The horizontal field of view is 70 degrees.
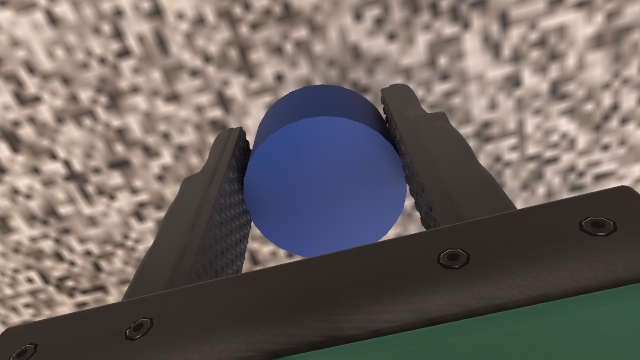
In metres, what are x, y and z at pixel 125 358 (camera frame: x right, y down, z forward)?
(-0.029, 0.027, 0.068)

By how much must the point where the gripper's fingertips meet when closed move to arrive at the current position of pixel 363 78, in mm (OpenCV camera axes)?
(25, -37, 67)

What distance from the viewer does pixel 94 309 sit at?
0.08 metres

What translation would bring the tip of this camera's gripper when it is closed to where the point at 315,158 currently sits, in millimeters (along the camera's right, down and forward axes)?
(-1, 11, -34)

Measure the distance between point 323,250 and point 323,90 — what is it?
59 mm

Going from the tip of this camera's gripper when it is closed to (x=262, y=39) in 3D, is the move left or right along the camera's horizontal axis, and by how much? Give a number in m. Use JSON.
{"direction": "left", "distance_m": 0.029}

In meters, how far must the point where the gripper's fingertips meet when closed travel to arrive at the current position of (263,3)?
0.09

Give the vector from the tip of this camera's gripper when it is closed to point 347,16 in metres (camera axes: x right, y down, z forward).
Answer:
(0.015, -0.066, 0.051)

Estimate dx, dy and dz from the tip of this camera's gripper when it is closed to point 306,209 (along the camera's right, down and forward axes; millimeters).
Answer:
(-4, 29, -24)

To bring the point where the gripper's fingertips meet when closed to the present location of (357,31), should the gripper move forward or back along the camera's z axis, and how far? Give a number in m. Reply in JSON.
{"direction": "forward", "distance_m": 0.055}

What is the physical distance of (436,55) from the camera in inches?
9.71

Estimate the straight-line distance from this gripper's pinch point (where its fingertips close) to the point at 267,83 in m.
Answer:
0.08

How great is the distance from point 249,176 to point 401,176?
5.1 cm

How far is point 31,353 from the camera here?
75 millimetres

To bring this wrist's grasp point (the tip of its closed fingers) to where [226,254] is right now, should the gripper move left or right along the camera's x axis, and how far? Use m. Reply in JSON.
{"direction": "left", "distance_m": 0.025}

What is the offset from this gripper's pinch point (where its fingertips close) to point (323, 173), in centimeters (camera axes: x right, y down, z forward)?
(0.2, 1.6, -3.1)

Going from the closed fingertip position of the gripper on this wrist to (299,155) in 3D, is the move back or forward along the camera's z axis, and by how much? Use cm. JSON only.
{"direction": "back", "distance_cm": 3.4}

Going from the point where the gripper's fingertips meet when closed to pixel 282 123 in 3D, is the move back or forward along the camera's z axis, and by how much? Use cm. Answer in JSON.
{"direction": "back", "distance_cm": 3.5}

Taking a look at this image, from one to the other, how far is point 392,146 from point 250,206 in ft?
0.17

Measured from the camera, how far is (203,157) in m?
0.27
